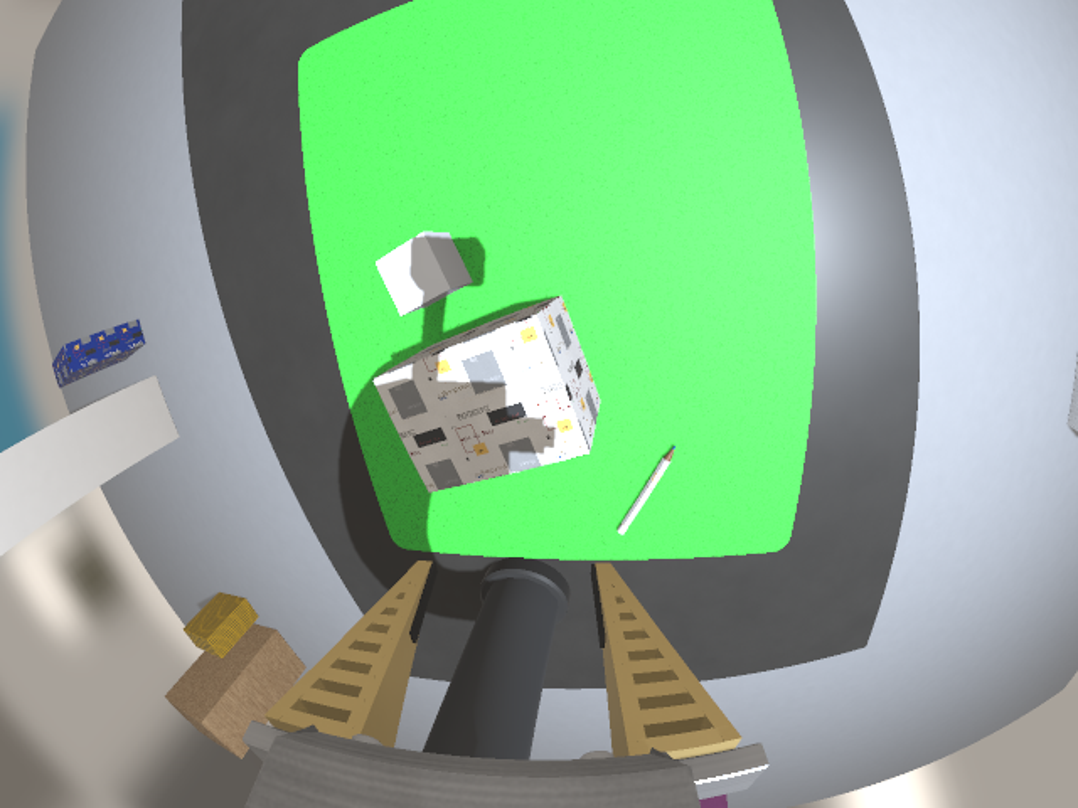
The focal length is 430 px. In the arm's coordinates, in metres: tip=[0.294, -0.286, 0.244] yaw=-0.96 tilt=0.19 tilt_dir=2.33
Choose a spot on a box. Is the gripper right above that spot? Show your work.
Box: pixel (494, 399)
Spot straight below the gripper: (587, 363)
Offset right in the picture: about -0.045 m
Offset up in the picture: about 0.002 m
Picture right, in the arm's axes = (cos(yaw), sin(yaw)) = (cos(-0.96), sin(-0.96)) = (0.574, -0.819)
Picture up, in the arm's axes = (-sin(yaw), cos(yaw)) = (0.819, 0.574)
Move = offset right * picture right + offset up * picture up = -0.045 * (0.574, -0.819) + 0.002 * (0.819, 0.574) = (-0.024, 0.038) m
New position = tip + move = (0.294, -0.286) + (-0.024, 0.038) = (0.270, -0.248) m
Distance to move = sqrt((-0.024)^2 + 0.038^2) = 0.045 m
Lined up (within 0.02 m)? 0.045 >= 0.02, so no
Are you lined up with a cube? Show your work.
Cube: pixel (423, 271)
Spot straight below the gripper: (587, 363)
Offset right in the picture: about -0.105 m
Offset up in the picture: about 0.073 m
Picture right, in the arm's axes = (cos(yaw), sin(yaw)) = (cos(-0.96), sin(-0.96)) = (0.574, -0.819)
Picture up, in the arm's axes = (-sin(yaw), cos(yaw)) = (0.819, 0.574)
Move = offset right * picture right + offset up * picture up = -0.105 * (0.574, -0.819) + 0.073 * (0.819, 0.574) = (0.000, 0.128) m
New position = tip + move = (0.294, -0.286) + (0.000, 0.128) = (0.294, -0.158) m
Distance to move = sqrt(0.000^2 + 0.128^2) = 0.128 m
Lined up (within 0.02 m)? 0.128 >= 0.02, so no
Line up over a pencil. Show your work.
Pencil: pixel (645, 492)
Spot straight below the gripper: (587, 363)
Offset right in the picture: about 0.050 m
Offset up in the picture: about -0.102 m
Picture right, in the arm's axes = (cos(yaw), sin(yaw)) = (cos(-0.96), sin(-0.96)) = (0.574, -0.819)
Picture up, in the arm's axes = (-sin(yaw), cos(yaw)) = (0.819, 0.574)
Move = offset right * picture right + offset up * picture up = 0.050 * (0.574, -0.819) + (-0.102) * (0.819, 0.574) = (-0.055, -0.099) m
New position = tip + move = (0.294, -0.286) + (-0.055, -0.099) = (0.239, -0.385) m
Distance to move = sqrt((-0.055)^2 + (-0.099)^2) = 0.113 m
Lined up before moving (within 0.02 m)? 0.113 >= 0.02, so no
